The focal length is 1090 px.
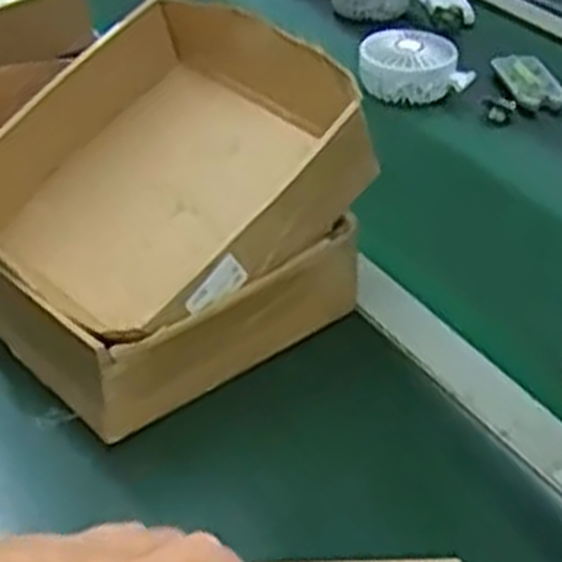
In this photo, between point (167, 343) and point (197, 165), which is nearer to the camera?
point (167, 343)

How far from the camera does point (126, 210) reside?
0.73m

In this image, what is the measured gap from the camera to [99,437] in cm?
62.5

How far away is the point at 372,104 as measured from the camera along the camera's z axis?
100.4 centimetres

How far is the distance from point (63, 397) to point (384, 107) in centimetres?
48.1

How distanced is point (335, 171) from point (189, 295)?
0.12 metres

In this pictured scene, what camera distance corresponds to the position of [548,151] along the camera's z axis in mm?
964

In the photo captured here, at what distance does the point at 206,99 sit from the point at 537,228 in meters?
0.37

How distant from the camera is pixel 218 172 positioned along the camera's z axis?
728 mm

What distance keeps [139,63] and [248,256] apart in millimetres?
198

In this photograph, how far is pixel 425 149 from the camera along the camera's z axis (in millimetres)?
1004

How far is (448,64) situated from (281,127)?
313mm

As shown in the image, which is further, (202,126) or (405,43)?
(405,43)

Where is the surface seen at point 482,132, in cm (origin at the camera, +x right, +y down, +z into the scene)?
(18.2, -13.5, 97.9)

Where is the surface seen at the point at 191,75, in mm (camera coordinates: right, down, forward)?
(-63, -145, 761)

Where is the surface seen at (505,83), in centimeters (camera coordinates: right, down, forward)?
(21.3, -18.7, 102.5)

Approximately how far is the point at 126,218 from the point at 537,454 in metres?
0.31

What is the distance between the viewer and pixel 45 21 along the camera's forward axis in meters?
1.02

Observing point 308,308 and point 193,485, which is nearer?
point 193,485

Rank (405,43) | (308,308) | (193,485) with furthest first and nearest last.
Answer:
(405,43) → (308,308) → (193,485)

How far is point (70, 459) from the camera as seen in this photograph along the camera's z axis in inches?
24.90

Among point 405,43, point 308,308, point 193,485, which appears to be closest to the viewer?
point 193,485

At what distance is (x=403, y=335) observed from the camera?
701mm
